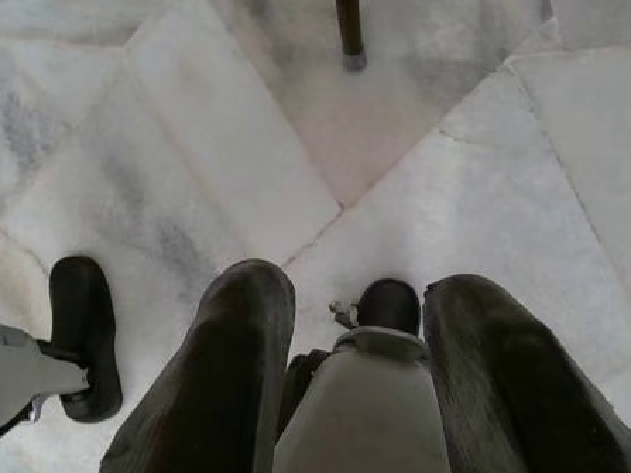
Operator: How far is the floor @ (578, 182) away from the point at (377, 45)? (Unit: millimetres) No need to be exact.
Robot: The straight-line distance between the floor @ (578, 182) and the point at (377, 45) is 264 millimeters.
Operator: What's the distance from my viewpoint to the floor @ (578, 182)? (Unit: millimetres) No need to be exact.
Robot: The camera is separated from the floor @ (578, 182) by 602 millimeters.
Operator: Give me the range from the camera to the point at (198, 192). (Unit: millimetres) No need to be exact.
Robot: Along the camera's viewing axis, the point at (198, 192) is 655 millimeters out.
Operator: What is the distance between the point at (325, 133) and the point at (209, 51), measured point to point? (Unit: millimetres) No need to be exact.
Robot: A straight line from the point at (325, 133) to the point at (209, 51) would be 164 millimeters long.
